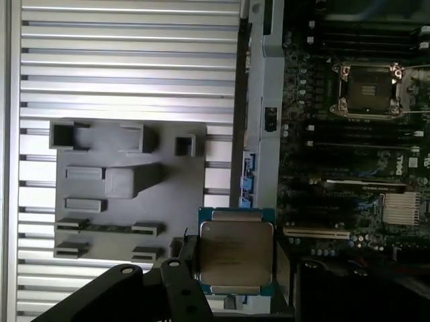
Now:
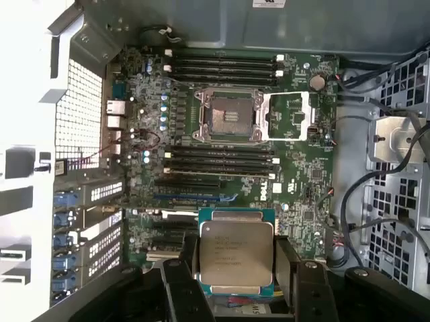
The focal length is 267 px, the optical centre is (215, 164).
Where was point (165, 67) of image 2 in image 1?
[309, 39]
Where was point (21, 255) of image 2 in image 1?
[152, 232]
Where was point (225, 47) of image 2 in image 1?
[365, 20]
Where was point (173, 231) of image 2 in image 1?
[307, 206]
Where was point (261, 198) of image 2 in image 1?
[397, 173]
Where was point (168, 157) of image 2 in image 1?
[311, 130]
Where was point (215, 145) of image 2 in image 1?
[352, 119]
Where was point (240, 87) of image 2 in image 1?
[378, 61]
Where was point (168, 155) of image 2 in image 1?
[312, 128]
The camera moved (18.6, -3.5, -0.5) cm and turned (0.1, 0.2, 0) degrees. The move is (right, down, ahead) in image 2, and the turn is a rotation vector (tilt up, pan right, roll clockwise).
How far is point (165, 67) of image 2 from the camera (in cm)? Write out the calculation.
In image 1: (309, 39)
Lens distortion: small
Corrected for the turn = (309, 39) rotated by (-0.1, -0.2, 0) degrees = (308, 40)
Shift in x = 308 - 165 = 143 px
Pixels from centre = 308 - 215 = 93 px
Depth = (focal length * move right - pixels from centre * move ahead) / shift = (267 * 18.6 - 93 * (-0.5)) / 143 = (4966.2 - (-46.5)) / 143 = 5012.7 / 143 = 35.1 cm
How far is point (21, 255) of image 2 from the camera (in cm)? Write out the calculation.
In image 1: (152, 232)
Lens distortion: small
Corrected for the turn = (152, 232) rotated by (-0.1, -0.2, 0) degrees = (151, 233)
Shift in x = 151 - 21 = 130 px
Pixels from centre = 151 - 215 = -64 px
Depth = (focal length * move right - pixels from centre * move ahead) / shift = (267 * 18.6 - (-64) * (-0.5)) / 130 = (4966.2 - 32) / 130 = 4934.2 / 130 = 38.0 cm
